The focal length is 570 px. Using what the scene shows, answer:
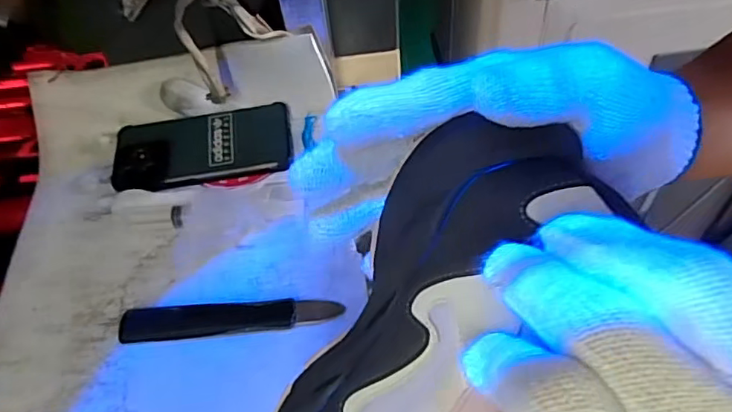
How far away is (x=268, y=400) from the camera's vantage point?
409 mm

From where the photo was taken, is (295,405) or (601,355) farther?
(295,405)

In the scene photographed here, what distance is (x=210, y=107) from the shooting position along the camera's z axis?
55.8cm

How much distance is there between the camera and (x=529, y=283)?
0.561 ft

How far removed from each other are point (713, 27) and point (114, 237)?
2.382 feet

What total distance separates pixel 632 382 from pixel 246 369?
1.098 ft

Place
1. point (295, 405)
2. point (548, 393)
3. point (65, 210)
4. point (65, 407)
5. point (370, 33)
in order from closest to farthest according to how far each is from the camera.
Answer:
point (548, 393), point (295, 405), point (65, 407), point (65, 210), point (370, 33)

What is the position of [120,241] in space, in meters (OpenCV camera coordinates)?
(-0.212, 0.031, 0.492)

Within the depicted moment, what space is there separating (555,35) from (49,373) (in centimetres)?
63.7

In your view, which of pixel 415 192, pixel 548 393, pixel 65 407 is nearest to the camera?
pixel 548 393

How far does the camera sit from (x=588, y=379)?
13.4 cm

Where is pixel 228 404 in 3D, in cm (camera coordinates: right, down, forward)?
(-9.9, 14.3, 40.8)

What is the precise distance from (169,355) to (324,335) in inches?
4.61

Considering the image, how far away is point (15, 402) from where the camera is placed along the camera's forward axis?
41.1 centimetres

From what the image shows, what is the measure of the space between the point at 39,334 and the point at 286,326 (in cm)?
19.6

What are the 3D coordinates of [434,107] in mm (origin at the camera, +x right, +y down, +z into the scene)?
(28, -41, 234)

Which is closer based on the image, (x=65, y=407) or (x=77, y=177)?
(x=65, y=407)

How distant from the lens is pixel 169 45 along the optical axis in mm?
575

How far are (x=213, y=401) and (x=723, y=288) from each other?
35.7 cm

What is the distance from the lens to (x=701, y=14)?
68.9 cm

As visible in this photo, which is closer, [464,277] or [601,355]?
[601,355]

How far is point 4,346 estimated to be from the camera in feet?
1.441

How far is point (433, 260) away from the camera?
227 mm
